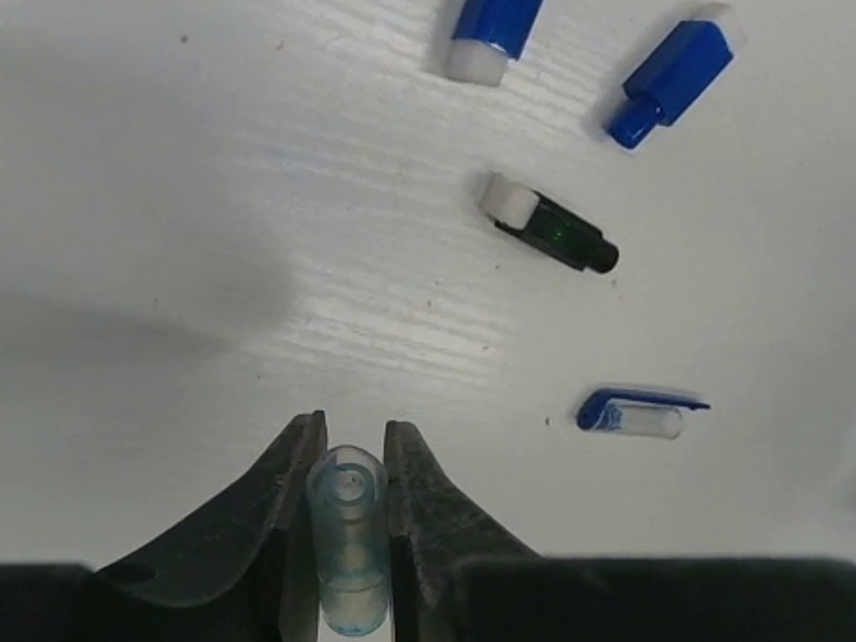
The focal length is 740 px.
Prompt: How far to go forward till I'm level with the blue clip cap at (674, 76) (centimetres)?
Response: 8.1

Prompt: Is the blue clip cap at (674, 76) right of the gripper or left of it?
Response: right

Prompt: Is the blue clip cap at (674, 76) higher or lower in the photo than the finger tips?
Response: higher

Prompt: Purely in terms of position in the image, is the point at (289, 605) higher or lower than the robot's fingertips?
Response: lower

